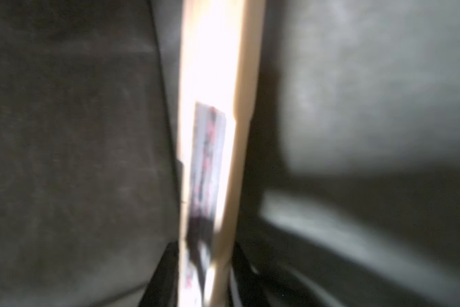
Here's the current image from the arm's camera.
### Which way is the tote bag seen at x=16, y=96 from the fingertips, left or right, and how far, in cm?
9.0 centimetres left

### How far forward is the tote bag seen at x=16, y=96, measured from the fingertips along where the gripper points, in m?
0.042 metres

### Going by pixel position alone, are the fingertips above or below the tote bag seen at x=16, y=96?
below

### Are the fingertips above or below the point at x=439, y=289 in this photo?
above

